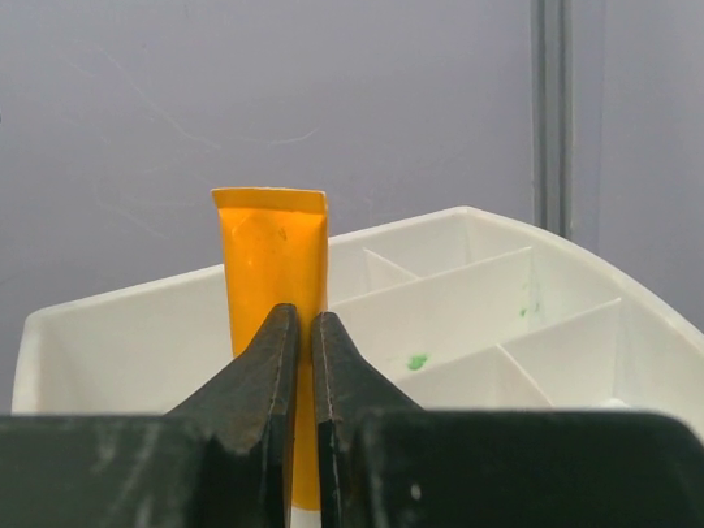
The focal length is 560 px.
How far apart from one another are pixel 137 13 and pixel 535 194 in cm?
47.1

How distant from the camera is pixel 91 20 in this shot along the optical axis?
42.8 cm

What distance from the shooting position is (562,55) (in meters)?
0.615

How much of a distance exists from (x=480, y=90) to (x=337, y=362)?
562 millimetres

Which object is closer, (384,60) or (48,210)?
(48,210)

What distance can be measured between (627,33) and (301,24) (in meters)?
0.321

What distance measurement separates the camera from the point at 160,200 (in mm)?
484

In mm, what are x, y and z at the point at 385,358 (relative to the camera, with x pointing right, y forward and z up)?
(15, 253, -42)

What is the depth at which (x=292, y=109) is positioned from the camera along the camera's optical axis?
0.519 m

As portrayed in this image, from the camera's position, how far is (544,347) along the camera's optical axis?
226 millimetres

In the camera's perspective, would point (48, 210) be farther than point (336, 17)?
No

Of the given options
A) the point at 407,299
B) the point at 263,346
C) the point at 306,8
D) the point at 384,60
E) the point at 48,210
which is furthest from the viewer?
the point at 384,60

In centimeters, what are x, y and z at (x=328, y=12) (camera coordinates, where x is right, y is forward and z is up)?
(-2.2, 51.2, 23.2)

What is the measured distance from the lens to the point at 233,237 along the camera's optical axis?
0.154m

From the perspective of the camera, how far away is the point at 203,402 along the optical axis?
84 millimetres

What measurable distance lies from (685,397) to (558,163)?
1.586 feet

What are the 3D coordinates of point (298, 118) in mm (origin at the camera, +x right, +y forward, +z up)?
(-51, 524, 136)

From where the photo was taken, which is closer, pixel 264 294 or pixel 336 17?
pixel 264 294

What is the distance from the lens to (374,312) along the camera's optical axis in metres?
0.248

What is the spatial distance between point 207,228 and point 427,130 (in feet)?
0.819

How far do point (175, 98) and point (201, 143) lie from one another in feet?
0.144

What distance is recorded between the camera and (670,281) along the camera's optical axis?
589mm

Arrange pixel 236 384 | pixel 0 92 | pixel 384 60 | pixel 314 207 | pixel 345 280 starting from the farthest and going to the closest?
pixel 384 60, pixel 0 92, pixel 345 280, pixel 314 207, pixel 236 384
